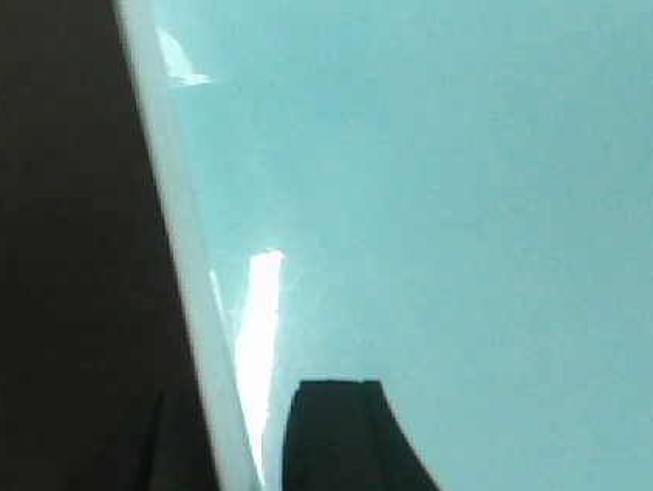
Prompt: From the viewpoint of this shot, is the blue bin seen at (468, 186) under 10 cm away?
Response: nope

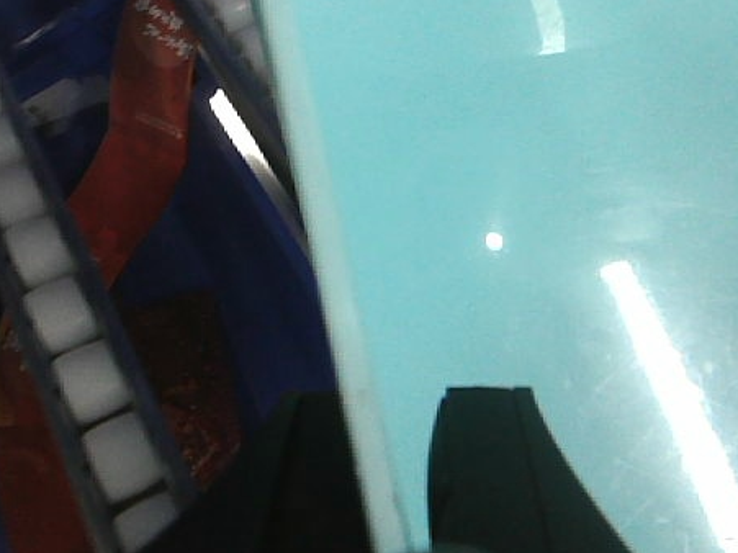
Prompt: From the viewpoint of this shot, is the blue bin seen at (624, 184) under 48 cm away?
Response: yep

